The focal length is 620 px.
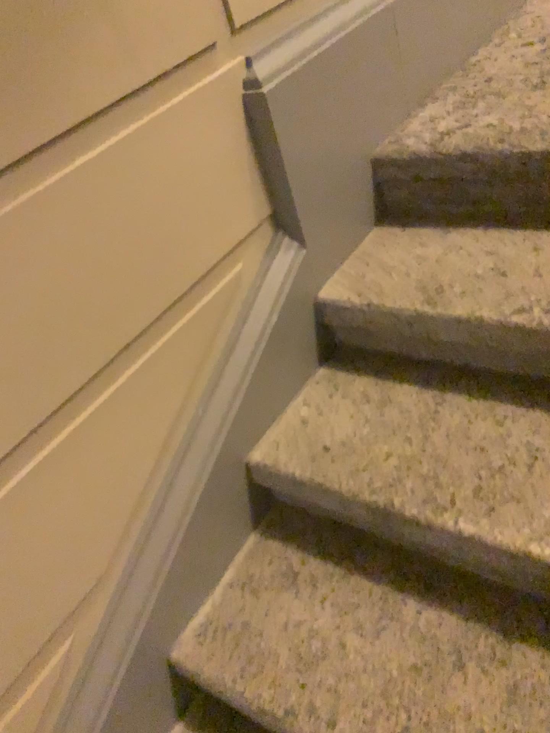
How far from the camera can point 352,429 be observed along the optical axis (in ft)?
3.82

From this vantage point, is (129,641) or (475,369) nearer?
(129,641)

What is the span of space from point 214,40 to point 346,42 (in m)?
0.35

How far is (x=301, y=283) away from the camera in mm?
1243

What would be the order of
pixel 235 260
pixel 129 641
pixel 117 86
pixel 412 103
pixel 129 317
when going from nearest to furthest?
pixel 117 86, pixel 129 317, pixel 129 641, pixel 235 260, pixel 412 103

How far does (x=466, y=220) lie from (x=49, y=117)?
35.2 inches

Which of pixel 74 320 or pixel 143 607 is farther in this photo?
pixel 143 607

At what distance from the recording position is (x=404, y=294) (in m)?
1.19

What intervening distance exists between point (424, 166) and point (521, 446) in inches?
25.0

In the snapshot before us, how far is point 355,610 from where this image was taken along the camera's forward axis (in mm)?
1051

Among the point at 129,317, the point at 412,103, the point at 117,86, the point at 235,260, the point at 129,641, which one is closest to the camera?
the point at 117,86

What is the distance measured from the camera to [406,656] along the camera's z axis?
3.18ft

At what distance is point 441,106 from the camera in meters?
1.47

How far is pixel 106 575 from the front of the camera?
1.02 metres

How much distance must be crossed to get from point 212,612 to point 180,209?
2.37 ft

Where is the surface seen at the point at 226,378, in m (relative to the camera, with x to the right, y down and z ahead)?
(-0.09, 0.04, 1.15)

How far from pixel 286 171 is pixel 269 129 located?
8cm

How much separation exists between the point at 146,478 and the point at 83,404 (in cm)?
20

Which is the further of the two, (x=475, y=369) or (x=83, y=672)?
(x=475, y=369)

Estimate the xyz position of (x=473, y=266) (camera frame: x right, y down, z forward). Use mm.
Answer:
(387, -180, 1196)

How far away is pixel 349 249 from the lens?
1.38 metres

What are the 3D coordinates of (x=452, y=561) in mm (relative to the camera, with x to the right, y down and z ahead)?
(309, 350, 1063)

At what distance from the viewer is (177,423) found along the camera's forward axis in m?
1.10
